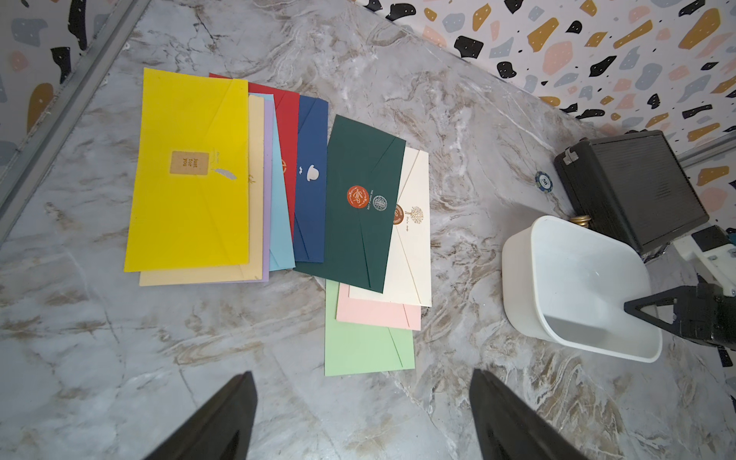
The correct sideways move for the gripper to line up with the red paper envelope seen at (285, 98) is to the left.
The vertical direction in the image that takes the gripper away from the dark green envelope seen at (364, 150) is down.
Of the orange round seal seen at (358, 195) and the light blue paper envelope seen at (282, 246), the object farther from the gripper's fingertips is the orange round seal.
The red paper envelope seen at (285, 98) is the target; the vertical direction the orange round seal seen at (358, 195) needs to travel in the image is up.
